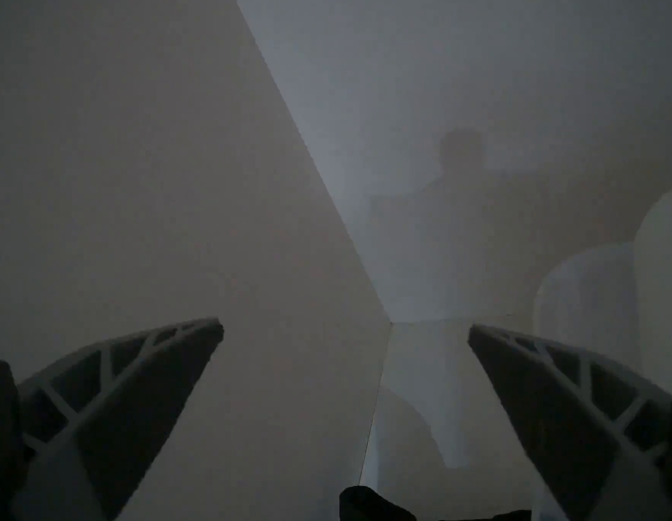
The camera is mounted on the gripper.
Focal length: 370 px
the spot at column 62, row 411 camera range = 62mm.
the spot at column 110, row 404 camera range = 68mm.
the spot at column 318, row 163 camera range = 360mm.
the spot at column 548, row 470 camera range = 75mm.
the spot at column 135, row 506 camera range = 167mm.
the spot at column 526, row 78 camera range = 262mm.
